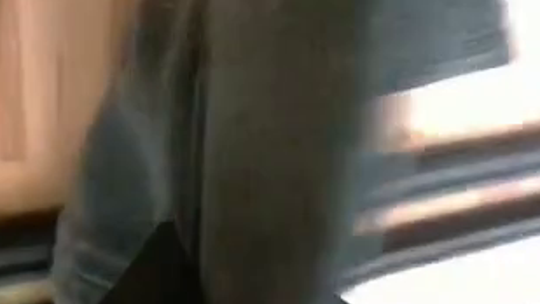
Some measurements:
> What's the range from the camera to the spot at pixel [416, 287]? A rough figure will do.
16 inches.
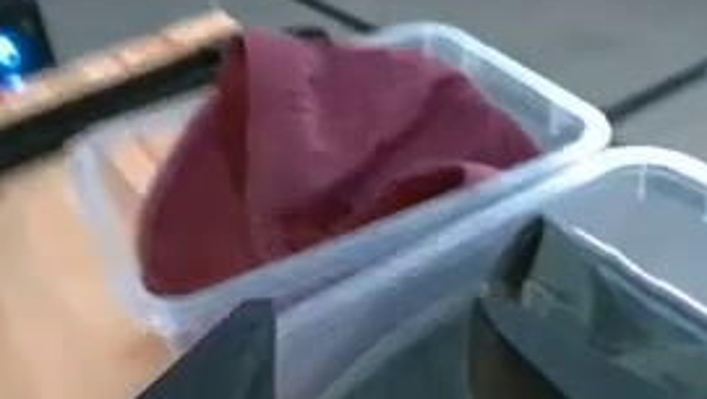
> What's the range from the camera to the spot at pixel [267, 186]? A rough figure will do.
18 inches.
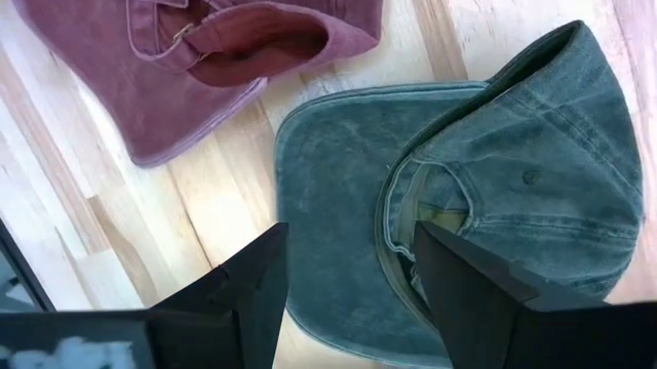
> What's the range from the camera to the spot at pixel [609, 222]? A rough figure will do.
8 inches.
